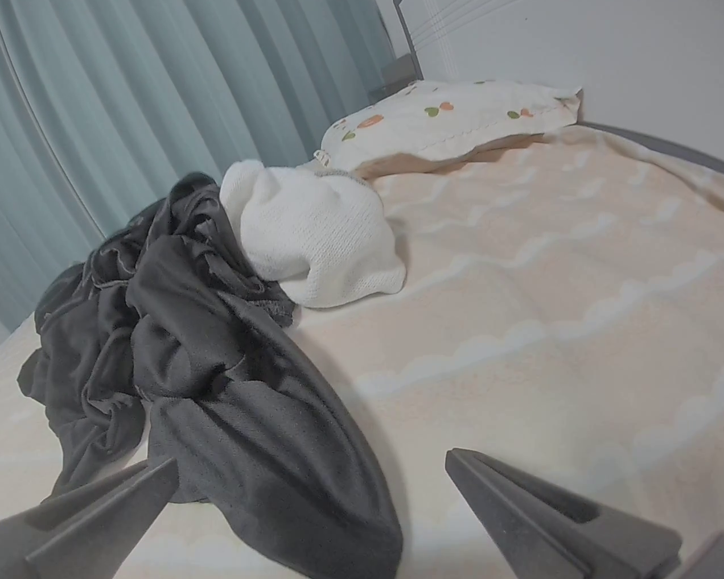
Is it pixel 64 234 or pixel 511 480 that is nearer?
pixel 511 480

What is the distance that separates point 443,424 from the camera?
12.8 cm

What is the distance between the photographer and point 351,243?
206mm

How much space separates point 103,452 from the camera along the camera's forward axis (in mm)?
133

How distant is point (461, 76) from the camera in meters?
0.671

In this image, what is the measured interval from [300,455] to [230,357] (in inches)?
2.80

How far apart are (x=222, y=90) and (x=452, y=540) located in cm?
151.2

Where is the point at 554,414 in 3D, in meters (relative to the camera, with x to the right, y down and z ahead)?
(0.087, 0.052, 0.115)

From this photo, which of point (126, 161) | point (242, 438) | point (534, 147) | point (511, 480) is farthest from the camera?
point (126, 161)

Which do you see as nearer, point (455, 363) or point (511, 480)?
point (511, 480)

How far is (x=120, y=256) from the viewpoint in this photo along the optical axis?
0.743 ft

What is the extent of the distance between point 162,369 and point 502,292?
23.0cm

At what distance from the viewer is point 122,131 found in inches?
40.41

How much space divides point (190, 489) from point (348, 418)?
0.091m

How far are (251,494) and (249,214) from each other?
18.8 centimetres

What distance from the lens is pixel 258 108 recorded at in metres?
1.143

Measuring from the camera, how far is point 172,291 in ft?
0.600

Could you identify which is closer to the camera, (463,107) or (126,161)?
(463,107)

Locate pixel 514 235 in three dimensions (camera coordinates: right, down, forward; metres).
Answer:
(0.129, -0.046, 0.239)

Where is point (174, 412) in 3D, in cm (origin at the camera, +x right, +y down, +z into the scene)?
(-11.1, 7.4, 14.5)

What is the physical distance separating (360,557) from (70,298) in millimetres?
344

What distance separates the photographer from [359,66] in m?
1.175

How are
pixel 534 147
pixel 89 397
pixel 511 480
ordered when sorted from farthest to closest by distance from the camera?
pixel 534 147, pixel 89 397, pixel 511 480
